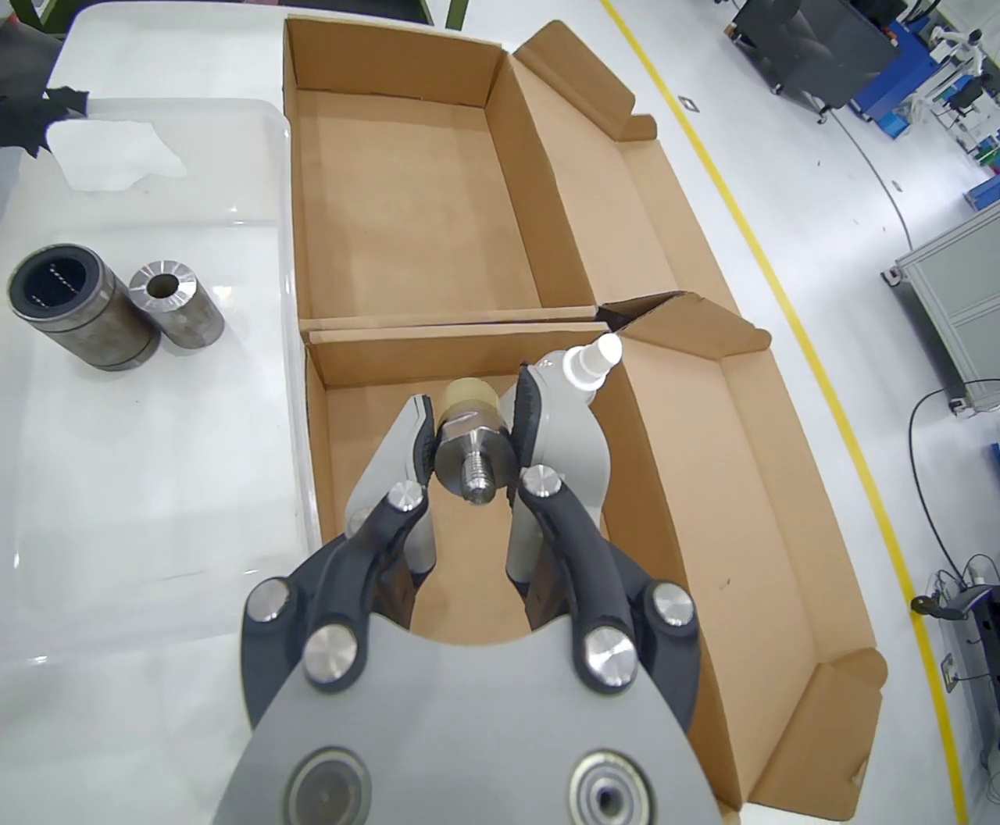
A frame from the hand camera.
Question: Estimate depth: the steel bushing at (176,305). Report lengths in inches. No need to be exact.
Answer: 9 inches.

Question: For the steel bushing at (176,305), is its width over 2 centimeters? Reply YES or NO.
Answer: YES.

